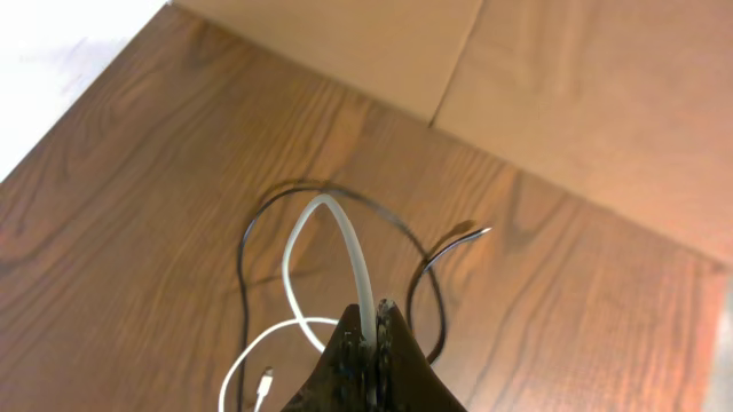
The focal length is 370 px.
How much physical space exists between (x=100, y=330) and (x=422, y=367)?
0.45 meters

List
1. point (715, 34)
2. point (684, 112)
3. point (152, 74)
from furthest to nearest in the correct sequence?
point (152, 74)
point (684, 112)
point (715, 34)

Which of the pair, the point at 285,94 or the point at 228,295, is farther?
the point at 285,94

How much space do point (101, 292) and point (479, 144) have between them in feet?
1.53

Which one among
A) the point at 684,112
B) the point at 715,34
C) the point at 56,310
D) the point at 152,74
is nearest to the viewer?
the point at 715,34

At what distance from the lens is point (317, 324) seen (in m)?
0.40

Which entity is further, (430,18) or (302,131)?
(302,131)

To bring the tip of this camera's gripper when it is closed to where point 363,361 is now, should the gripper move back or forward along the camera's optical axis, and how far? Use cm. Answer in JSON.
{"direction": "back", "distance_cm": 2.8}

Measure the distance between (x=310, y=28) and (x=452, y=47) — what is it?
0.17 metres

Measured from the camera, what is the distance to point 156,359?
0.38 metres

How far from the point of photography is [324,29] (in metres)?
0.43

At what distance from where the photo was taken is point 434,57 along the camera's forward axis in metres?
0.39

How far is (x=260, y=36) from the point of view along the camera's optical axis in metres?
0.49

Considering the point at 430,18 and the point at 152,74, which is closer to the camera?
the point at 430,18

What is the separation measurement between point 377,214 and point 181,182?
0.24m

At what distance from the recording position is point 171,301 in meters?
0.40

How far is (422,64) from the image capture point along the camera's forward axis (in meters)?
0.41

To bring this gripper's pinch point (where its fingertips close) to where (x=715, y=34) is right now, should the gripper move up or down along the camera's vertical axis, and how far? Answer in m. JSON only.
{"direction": "up", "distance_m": 0.148}

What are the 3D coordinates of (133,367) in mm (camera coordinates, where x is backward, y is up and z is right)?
(-378, -168, -236)

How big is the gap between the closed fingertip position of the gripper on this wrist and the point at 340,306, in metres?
0.32

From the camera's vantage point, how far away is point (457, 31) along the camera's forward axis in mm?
345

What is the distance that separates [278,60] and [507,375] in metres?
0.47

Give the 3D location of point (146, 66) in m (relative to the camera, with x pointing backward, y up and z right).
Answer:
(-0.489, 0.183, -0.288)

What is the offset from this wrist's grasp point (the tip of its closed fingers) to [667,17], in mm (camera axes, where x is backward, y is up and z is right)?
(-157, 163, 208)

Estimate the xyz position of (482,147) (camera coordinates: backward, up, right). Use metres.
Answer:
(-0.464, 0.072, 0.149)

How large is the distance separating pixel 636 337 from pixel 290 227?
401mm

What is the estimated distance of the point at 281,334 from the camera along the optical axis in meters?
0.39
